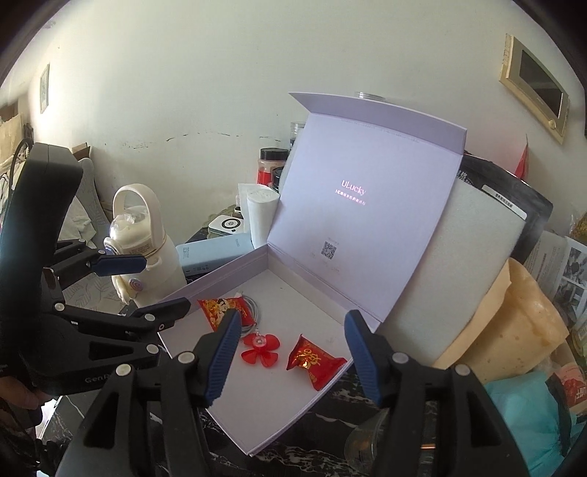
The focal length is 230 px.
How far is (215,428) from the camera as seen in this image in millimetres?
193

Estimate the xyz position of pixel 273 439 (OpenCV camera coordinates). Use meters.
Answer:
(-0.019, 0.194, 0.176)

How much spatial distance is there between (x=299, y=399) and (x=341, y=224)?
0.226m

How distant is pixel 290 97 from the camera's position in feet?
1.265

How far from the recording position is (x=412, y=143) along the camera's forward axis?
208mm

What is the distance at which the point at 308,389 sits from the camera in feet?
0.793

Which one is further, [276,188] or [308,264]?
[276,188]

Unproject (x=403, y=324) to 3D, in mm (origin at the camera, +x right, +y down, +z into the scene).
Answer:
(147, 93, 263)

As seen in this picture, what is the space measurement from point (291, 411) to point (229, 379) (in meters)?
0.086

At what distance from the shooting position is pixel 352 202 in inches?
10.57

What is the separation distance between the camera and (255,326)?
0.311 metres

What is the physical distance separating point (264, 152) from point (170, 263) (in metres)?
0.290

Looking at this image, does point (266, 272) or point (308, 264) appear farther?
point (266, 272)

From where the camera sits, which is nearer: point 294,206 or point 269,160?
point 294,206

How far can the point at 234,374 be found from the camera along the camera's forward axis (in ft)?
0.826

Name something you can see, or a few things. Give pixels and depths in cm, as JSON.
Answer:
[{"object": "fan blade", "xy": [261, 349], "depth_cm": 26.4}, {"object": "foam sheet", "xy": [459, 257], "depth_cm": 20.2}]

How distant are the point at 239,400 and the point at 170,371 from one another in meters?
0.211

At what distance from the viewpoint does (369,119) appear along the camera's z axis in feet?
0.747
